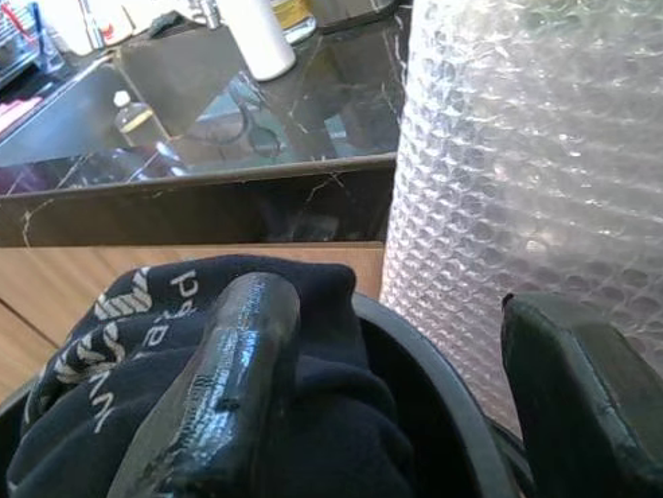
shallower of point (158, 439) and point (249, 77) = point (158, 439)
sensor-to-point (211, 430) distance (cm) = 6
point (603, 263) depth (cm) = 16
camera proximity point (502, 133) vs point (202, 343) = point (202, 343)
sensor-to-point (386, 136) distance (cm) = 45
